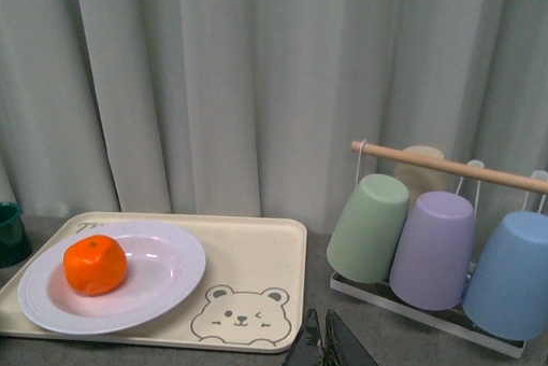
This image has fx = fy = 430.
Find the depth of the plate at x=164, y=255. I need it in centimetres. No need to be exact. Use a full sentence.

The range from the camera to the plate at x=164, y=255 is 61 centimetres.

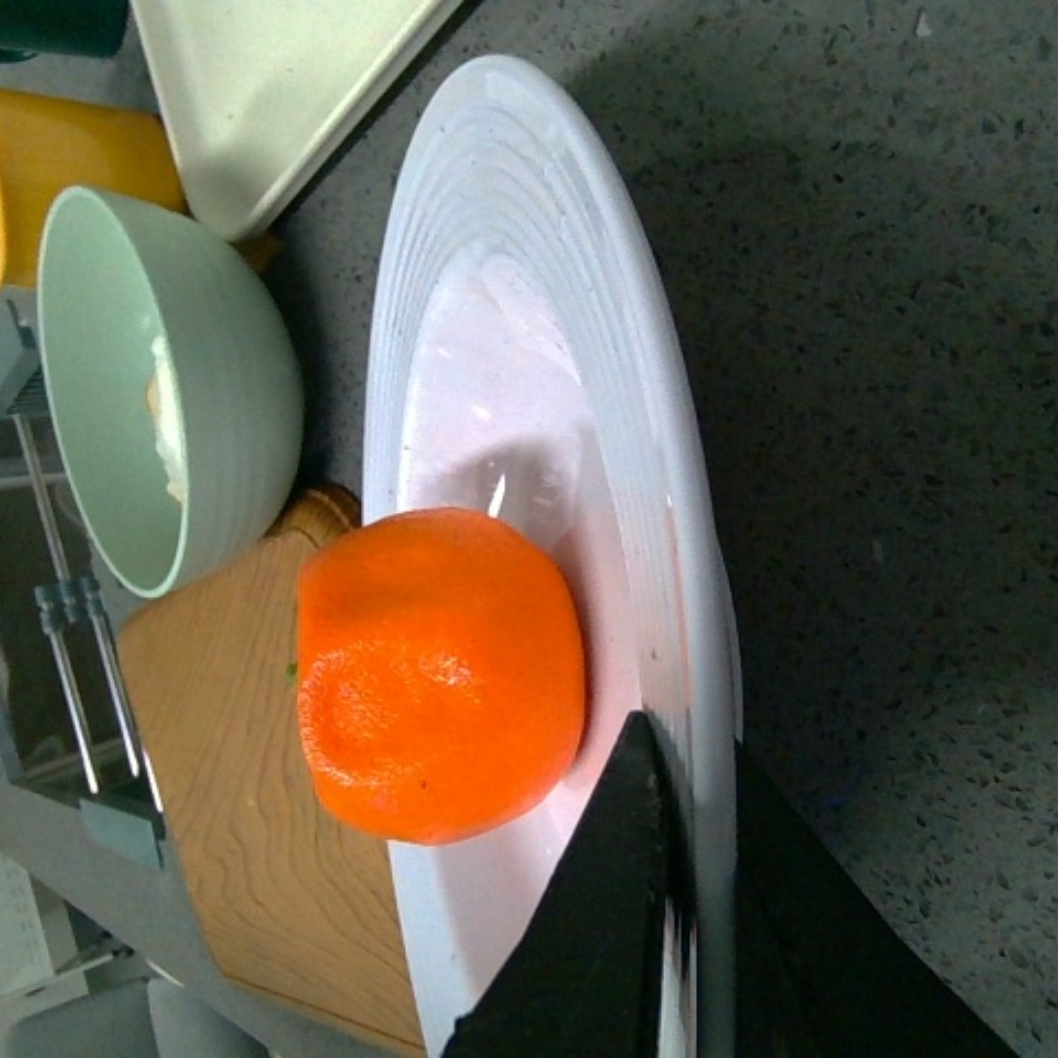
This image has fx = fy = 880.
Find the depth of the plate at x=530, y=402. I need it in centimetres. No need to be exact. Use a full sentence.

The range from the camera to the plate at x=530, y=402 is 18 centimetres.

